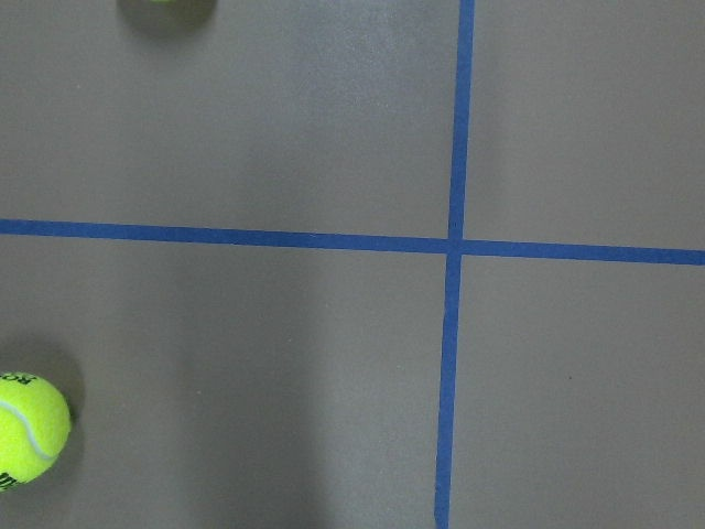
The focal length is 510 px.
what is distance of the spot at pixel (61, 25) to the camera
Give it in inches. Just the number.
13.4

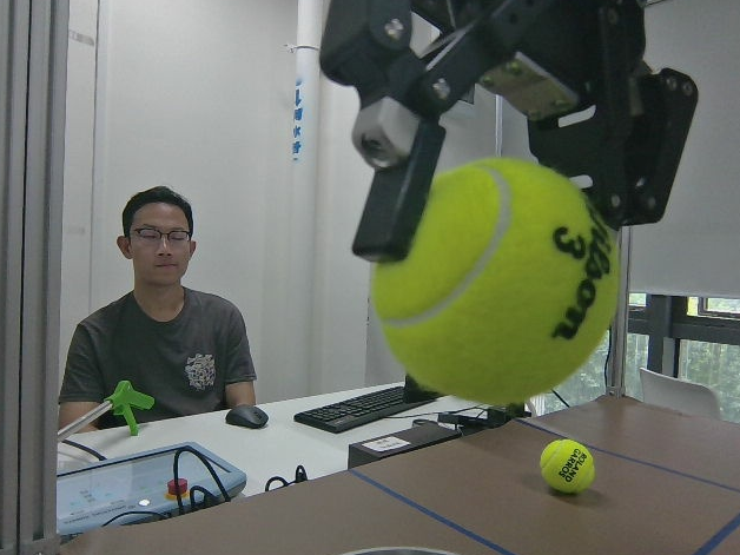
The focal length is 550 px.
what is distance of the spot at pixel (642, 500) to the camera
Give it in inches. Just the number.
27.7

